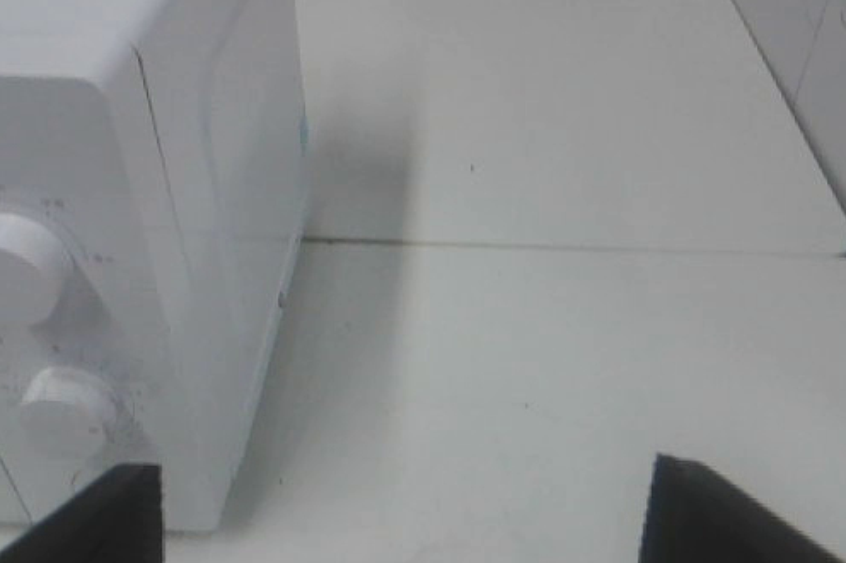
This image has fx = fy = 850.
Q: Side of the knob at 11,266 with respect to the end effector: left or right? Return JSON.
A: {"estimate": "left"}
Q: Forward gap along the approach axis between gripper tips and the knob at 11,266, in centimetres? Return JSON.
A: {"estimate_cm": 18}
